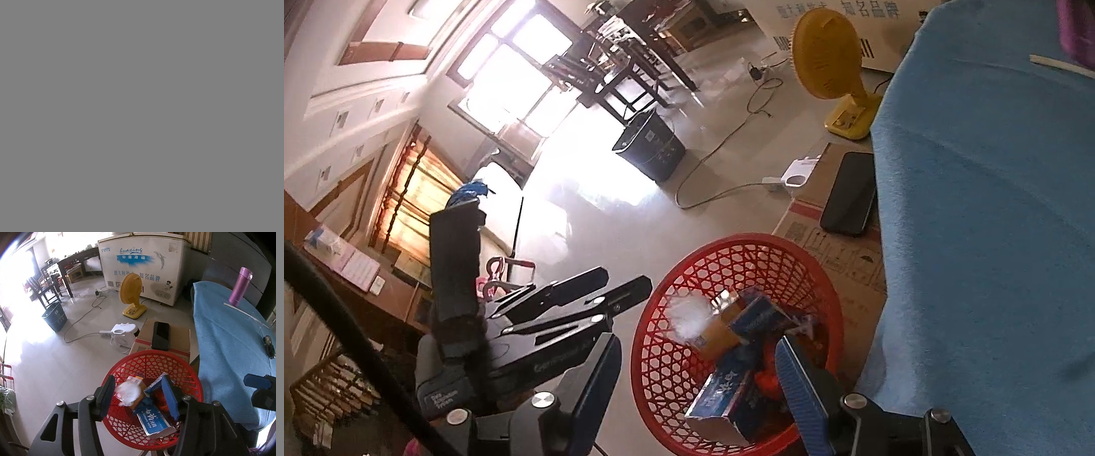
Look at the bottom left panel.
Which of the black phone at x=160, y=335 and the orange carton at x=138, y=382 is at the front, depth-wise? the orange carton
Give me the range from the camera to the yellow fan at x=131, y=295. about 90.9cm
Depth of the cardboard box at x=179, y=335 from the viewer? about 43.4cm
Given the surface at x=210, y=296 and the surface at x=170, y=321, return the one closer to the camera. the surface at x=210, y=296
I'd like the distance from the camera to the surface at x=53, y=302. about 93.7cm
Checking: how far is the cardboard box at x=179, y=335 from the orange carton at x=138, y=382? about 29.7cm
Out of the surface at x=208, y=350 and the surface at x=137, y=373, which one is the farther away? the surface at x=137, y=373
